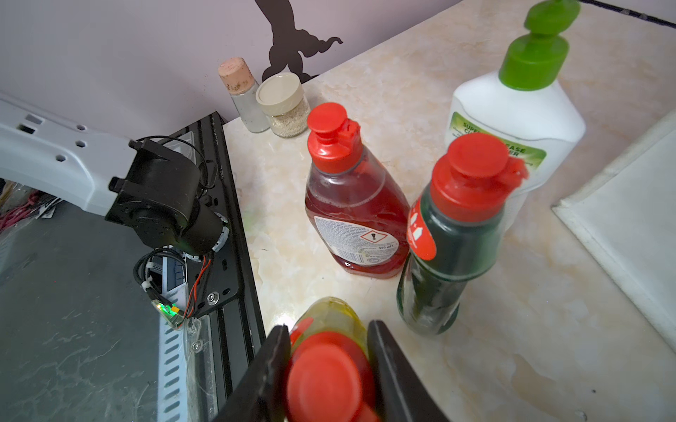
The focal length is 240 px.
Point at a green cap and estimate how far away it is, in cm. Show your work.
Position in the image: (536, 55)
Endpoints: (524, 35), (566, 54)
Size in pixels = √((566 − 524)² + (54 − 35)²) = 46 px
True size ≈ 2.6 cm
Depth = focal length × true size ÷ size in pixels = 240 × 2.6 ÷ 46 = 13.6 cm
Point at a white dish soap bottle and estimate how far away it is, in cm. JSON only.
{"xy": [515, 104], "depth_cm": 15.8}
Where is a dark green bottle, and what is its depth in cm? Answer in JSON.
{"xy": [456, 230], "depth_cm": 10.7}
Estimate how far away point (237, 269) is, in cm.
32.0
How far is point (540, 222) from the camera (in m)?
0.27
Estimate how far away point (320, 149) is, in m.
0.13
